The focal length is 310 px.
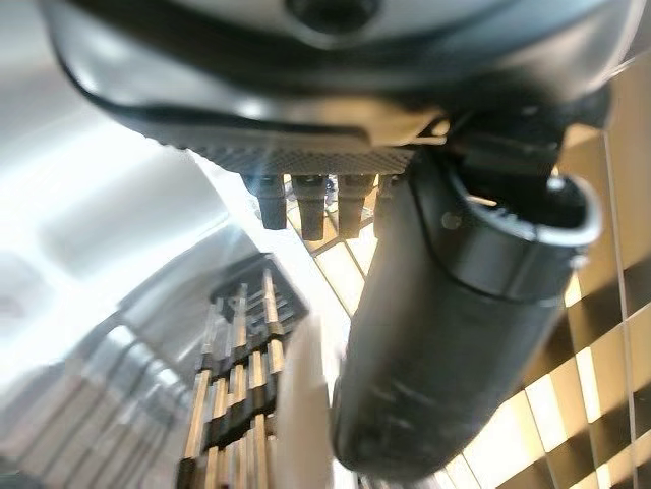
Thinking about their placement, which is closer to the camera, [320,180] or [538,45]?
[538,45]

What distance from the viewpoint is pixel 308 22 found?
0.146ft

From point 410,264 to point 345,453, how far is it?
6.6cm

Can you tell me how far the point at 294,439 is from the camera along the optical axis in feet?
0.327

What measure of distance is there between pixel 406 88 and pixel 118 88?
0.048 m

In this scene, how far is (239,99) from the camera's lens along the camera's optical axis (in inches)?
2.09

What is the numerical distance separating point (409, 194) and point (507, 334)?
0.034 m

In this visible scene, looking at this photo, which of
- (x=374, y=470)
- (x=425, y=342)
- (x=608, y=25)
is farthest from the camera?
(x=374, y=470)

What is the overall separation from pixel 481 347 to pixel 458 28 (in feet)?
0.185

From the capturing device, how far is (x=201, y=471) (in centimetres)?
10.0

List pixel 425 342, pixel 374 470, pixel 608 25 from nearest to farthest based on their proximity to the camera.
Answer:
pixel 608 25 < pixel 425 342 < pixel 374 470

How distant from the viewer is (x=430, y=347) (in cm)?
6.6

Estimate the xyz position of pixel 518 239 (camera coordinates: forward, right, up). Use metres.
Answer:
(0.052, 0.031, 0.003)

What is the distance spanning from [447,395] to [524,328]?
2.3 centimetres

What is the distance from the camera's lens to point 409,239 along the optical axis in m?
0.060

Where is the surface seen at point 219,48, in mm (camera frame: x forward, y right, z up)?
(47, -18, 32)

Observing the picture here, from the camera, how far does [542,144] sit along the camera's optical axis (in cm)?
5.2

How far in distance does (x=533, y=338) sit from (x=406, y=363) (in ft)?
0.088

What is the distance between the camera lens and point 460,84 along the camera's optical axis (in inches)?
1.92

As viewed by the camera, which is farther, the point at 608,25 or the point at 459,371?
the point at 459,371

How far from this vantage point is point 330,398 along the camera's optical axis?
0.106 meters

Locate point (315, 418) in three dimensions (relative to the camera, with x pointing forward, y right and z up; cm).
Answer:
(10.1, -0.7, -5.2)

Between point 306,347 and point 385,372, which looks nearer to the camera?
point 385,372
